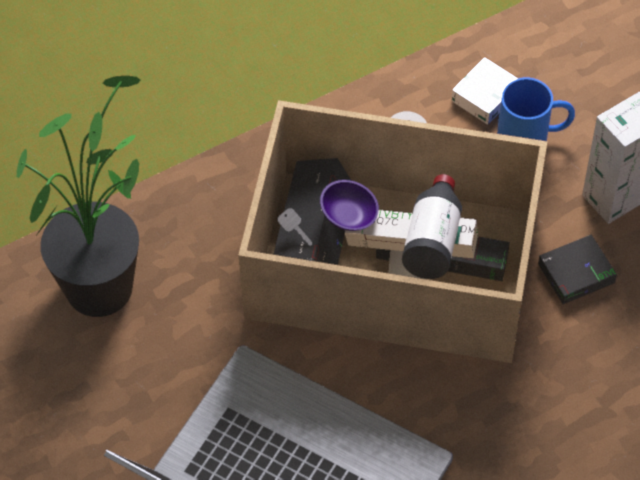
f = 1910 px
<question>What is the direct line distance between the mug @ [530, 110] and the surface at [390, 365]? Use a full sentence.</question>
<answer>The real-world distance between the mug @ [530, 110] and the surface at [390, 365] is approximately 0.47 m.</answer>
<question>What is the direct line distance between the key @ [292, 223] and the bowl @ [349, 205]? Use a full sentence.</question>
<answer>The real-world distance between the key @ [292, 223] and the bowl @ [349, 205] is approximately 0.08 m.</answer>
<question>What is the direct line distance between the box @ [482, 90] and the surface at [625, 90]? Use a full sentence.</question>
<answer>The real-world distance between the box @ [482, 90] and the surface at [625, 90] is approximately 0.22 m.</answer>
